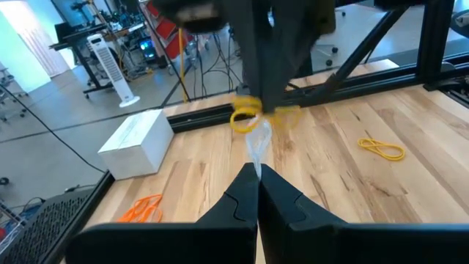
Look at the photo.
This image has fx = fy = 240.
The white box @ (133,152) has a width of 17.1 cm.
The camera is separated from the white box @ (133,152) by 48.0 cm.
